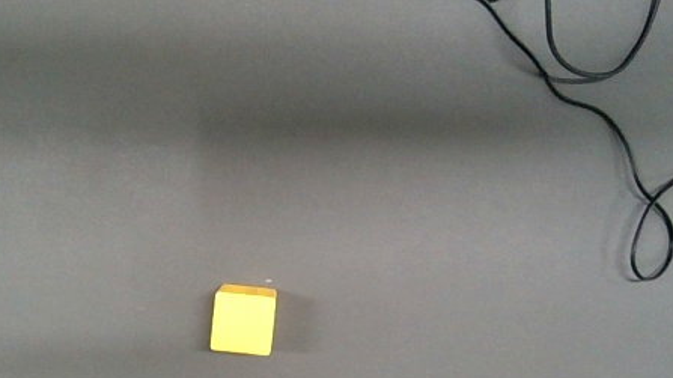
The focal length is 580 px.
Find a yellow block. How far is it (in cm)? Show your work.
Position in the image: (243, 324)
Edge pixels: (240, 353), (246, 286)
Size in pixels = √((246 - 240)² + (353 - 286)²) = 67 px
Real size ≈ 5.7 cm
Depth = focal length × real size / size in pixels = 580 × 5.7 / 67 = 49.3 cm
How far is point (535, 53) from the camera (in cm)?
51.6
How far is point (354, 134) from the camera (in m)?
0.523
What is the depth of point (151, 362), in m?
0.541
